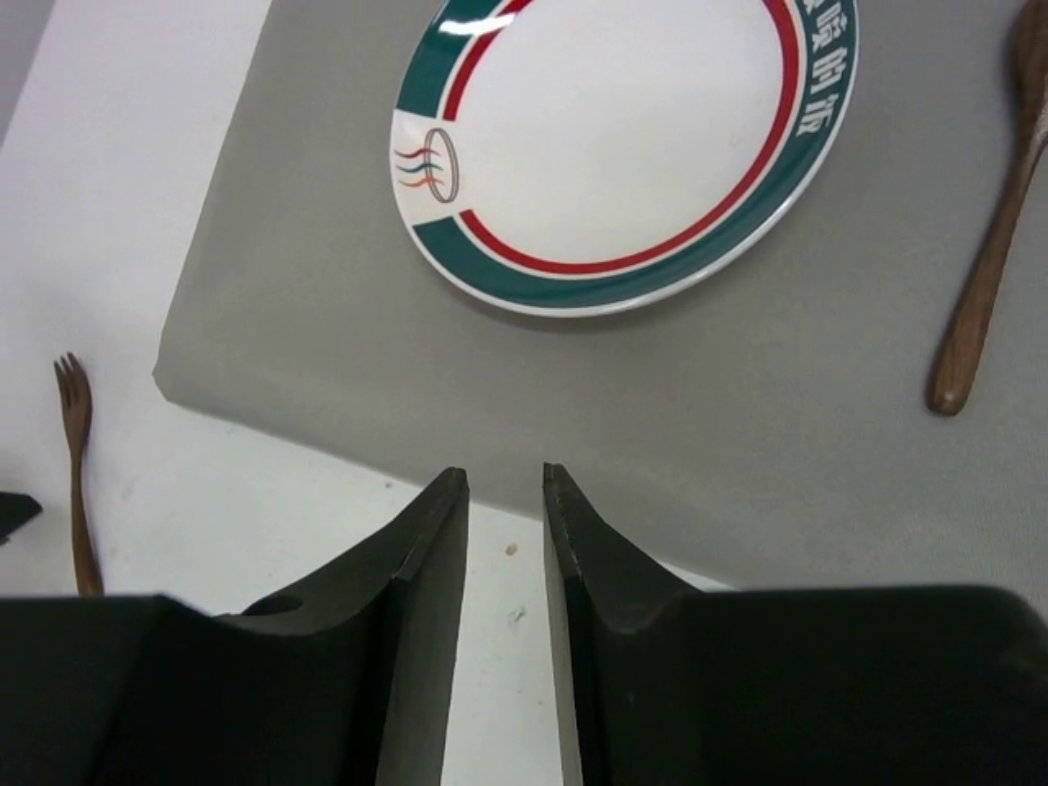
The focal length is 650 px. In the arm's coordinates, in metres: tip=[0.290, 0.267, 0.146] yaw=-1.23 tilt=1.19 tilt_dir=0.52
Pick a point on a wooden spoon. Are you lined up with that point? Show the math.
Wooden spoon: at (988, 271)
Where the gripper would land, going straight down: (636, 520)
Gap right in the image ≈ 0.127 m
Gap up in the image ≈ 0.075 m
Image right, in the arm's axes = (cos(yaw), sin(yaw)) = (cos(-1.23), sin(-1.23)) = (0.334, -0.942)
Image up, in the arm's axes = (-sin(yaw), cos(yaw)) = (0.942, 0.334)
Move = gap right · image right + gap up · image up = 0.127 · (0.334, -0.942) + 0.075 · (0.942, 0.334) = (0.113, -0.095) m
Goal = tip + move = (0.290, 0.267) + (0.113, -0.095) = (0.403, 0.172) m
Distance to move = √(0.113² + (-0.095)²) = 0.148 m
Lined up (within 0.02 m)? 0.148 ≥ 0.02, so no
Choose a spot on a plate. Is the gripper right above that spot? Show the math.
Plate: at (623, 131)
Where the gripper would land, going straight down: (636, 520)
Gap right in the image ≈ 0.008 m
Gap up in the image ≈ 0.164 m
Image right, in the arm's axes = (cos(yaw), sin(yaw)) = (cos(-1.23), sin(-1.23)) = (0.334, -0.942)
Image up, in the arm's axes = (-sin(yaw), cos(yaw)) = (0.942, 0.334)
Move = gap right · image right + gap up · image up = 0.008 · (0.334, -0.942) + 0.164 · (0.942, 0.334) = (0.157, 0.047) m
Goal = tip + move = (0.290, 0.267) + (0.157, 0.047) = (0.447, 0.314) m
Distance to move = √(0.157² + 0.047²) = 0.164 m
Lined up (within 0.02 m)? 0.164 ≥ 0.02, so no
